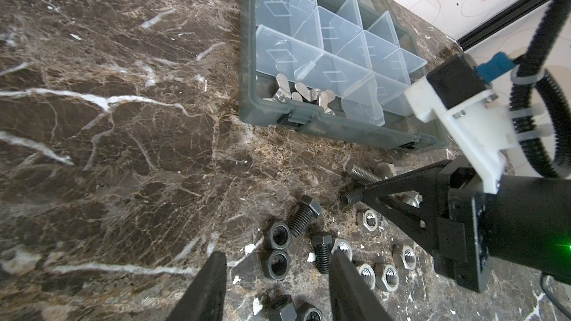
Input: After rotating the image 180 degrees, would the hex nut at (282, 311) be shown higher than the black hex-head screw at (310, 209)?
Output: yes
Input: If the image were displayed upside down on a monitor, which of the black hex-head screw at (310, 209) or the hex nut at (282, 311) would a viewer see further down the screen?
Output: the black hex-head screw
